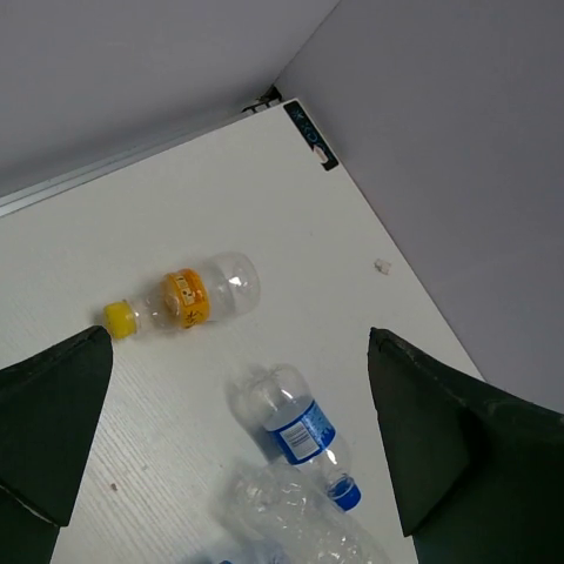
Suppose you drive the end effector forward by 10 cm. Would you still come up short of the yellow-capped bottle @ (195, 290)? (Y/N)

Y

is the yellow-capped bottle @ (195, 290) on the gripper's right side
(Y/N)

N

